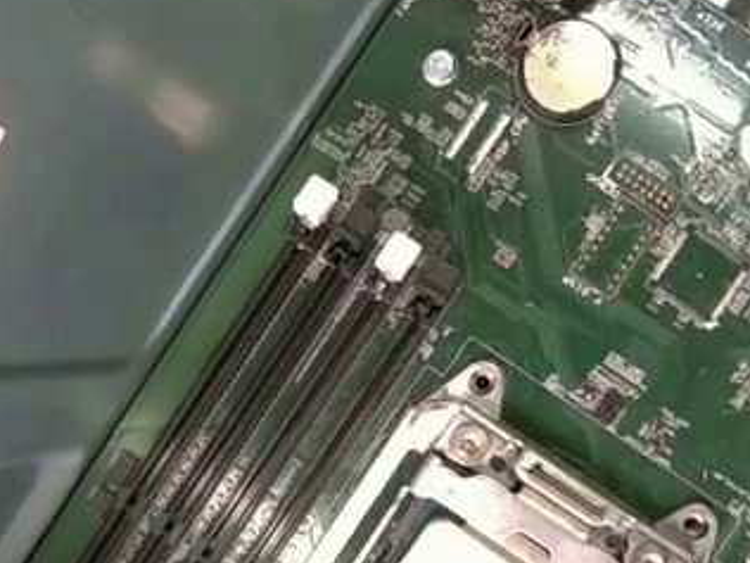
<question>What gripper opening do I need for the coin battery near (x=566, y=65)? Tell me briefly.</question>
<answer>About 22 mm, judging by the image.</answer>
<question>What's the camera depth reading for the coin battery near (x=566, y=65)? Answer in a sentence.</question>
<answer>It's roughly 199 mm from the lens.</answer>
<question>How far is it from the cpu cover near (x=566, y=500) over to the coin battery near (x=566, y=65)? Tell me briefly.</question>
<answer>Close to 92 mm.</answer>
